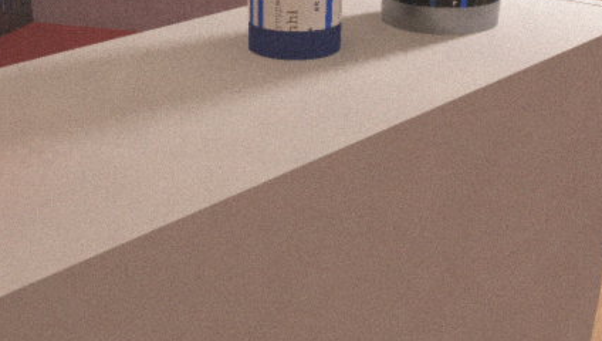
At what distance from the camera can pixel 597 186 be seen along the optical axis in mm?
565

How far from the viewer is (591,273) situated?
60.4 centimetres

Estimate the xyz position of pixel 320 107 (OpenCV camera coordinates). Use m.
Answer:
(0.008, -0.027, 0.392)

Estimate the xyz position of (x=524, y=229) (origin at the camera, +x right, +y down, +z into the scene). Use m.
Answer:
(0.122, 0.032, 0.503)

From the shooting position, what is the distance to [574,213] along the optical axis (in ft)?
1.807

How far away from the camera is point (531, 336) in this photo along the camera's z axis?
558mm

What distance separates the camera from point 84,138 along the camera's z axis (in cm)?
35.5

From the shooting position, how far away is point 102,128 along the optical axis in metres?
0.365

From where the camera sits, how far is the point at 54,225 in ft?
0.942

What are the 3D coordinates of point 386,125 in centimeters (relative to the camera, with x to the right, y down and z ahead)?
(3.5, -1.8, 37.4)

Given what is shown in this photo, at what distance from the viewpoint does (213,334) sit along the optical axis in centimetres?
32.4

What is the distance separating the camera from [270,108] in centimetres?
39.0
